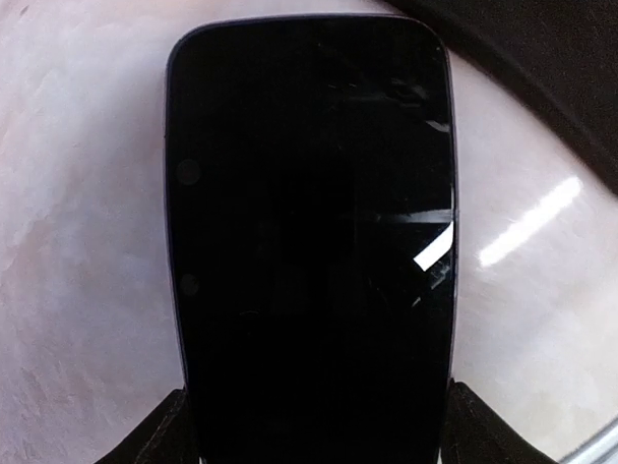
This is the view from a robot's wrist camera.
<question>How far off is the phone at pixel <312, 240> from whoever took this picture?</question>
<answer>It's roughly 7.9 centimeters from the lens.</answer>
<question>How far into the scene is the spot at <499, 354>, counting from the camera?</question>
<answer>8.8 centimeters from the camera.</answer>
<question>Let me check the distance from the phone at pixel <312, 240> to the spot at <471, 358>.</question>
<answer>The distance is about 5.7 centimeters.</answer>
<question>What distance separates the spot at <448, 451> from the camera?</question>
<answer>Depth: 8.2 centimeters.</answer>
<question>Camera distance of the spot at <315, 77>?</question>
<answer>The depth is 7.5 centimeters.</answer>
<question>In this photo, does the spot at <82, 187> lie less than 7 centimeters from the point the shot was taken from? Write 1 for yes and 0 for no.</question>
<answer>0</answer>
